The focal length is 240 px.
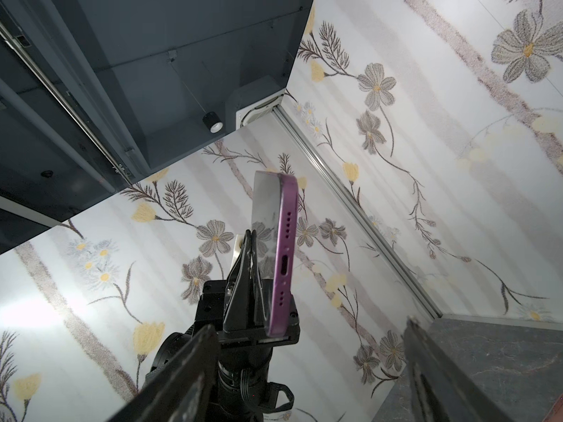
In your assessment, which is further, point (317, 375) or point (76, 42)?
point (76, 42)

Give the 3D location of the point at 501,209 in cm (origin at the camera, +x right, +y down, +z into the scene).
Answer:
(49.7, -0.2, 48.5)

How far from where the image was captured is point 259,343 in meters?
0.232

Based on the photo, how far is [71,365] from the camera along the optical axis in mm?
637

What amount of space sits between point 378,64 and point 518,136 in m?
0.328

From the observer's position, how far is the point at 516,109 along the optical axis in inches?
14.98

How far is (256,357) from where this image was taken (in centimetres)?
24.4

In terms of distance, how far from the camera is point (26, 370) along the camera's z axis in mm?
623

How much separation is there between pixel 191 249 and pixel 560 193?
876 millimetres

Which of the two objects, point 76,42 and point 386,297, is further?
point 76,42

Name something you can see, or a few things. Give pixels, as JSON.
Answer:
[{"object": "charging port", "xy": [285, 264]}]

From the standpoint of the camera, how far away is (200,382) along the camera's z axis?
89 mm

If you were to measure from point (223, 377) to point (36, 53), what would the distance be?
2451 mm

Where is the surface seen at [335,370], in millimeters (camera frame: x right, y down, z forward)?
(171, 460, 736)

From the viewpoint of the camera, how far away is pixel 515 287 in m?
0.546

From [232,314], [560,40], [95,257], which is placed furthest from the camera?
[95,257]

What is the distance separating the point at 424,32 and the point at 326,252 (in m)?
0.629

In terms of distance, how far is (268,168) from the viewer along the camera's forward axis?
2.857 ft
